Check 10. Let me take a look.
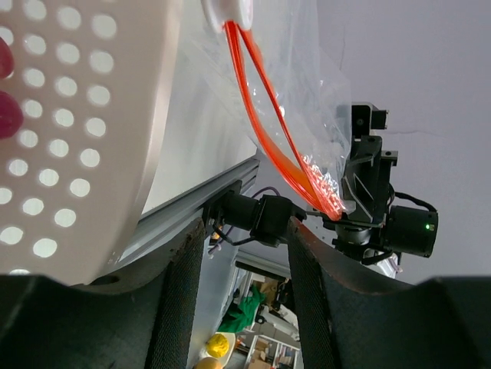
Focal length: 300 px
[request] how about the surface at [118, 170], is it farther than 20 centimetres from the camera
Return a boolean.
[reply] False
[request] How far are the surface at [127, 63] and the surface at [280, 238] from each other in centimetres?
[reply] Roughly 43.1 centimetres
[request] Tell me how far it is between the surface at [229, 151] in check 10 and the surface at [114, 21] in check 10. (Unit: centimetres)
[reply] Roughly 44.2 centimetres
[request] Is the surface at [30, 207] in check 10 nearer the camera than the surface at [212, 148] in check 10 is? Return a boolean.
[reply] True
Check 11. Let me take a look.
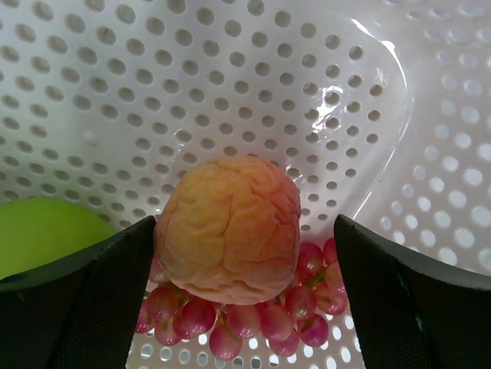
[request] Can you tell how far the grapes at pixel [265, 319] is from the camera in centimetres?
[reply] Roughly 15.6 centimetres
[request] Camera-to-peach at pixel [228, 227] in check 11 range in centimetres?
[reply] Roughly 10.6 centimetres
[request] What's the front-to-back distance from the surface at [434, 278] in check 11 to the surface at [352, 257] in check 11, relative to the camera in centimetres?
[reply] Roughly 5.0 centimetres
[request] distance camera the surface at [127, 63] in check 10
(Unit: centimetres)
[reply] Roughly 10.3 centimetres
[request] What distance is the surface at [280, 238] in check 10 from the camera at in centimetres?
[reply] Roughly 50.3 centimetres
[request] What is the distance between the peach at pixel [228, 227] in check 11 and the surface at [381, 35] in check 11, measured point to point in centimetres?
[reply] Roughly 10.3 centimetres
